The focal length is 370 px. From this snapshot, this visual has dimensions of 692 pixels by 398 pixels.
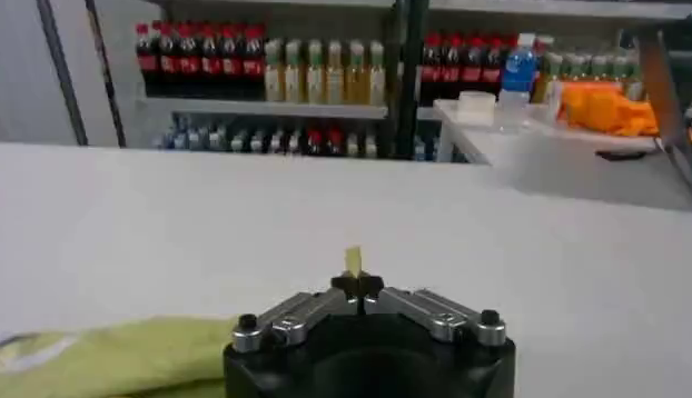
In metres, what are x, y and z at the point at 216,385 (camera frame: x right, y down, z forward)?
(-0.084, 0.121, 0.236)

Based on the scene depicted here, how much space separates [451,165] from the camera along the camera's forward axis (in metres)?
0.63

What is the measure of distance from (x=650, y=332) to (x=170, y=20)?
1.73 m

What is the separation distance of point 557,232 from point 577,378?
0.729ft

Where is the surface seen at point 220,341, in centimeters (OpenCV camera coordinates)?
(-9.0, 10.3, 26.3)

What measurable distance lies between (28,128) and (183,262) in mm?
2249

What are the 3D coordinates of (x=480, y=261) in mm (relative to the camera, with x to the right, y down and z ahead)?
(138, 65, 376)

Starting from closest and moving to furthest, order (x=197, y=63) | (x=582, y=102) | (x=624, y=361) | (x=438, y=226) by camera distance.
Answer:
(x=624, y=361) → (x=438, y=226) → (x=582, y=102) → (x=197, y=63)

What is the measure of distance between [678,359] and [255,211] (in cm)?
41.7

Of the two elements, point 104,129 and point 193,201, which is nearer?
point 193,201

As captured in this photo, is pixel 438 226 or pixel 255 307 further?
pixel 438 226

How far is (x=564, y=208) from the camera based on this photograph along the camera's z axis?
0.50m

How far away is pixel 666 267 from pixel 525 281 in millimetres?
167

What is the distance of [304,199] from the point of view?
49.1cm

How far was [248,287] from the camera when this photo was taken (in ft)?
1.07

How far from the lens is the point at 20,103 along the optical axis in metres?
1.90

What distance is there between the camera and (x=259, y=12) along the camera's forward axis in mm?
1455

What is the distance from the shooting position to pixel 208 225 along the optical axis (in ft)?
1.38

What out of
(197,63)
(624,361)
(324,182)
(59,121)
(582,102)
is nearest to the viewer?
(624,361)

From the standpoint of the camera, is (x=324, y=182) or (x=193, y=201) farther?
(x=324, y=182)

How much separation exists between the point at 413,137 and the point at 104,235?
102.9 centimetres

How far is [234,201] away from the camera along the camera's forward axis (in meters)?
0.48

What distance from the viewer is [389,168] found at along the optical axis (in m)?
0.60
